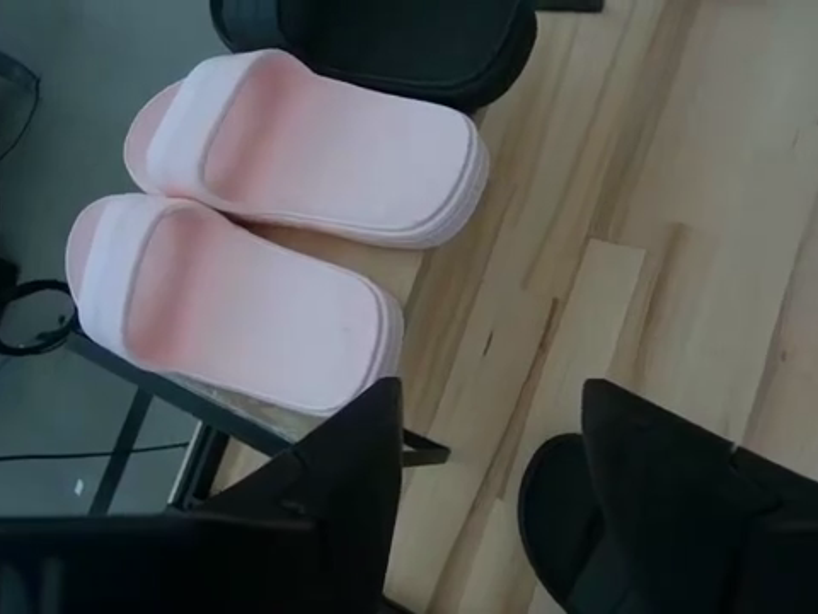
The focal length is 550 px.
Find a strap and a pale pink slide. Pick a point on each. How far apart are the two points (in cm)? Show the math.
Strap: at (188, 128), depth ~ 29.6 cm
Pale pink slide: at (218, 307), depth ~ 30.0 cm
Gap in the image plane ~ 9.8 cm
Depth gap = 30.0 - 29.6 = 0.4 cm
Straight-line distance = sqrt(gap in the image plane**2 + depth gap**2) = sqrt(9.8**2 + 0.4**2) = 9.8 cm
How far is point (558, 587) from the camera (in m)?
0.35
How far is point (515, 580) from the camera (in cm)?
38.4
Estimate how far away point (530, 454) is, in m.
0.40
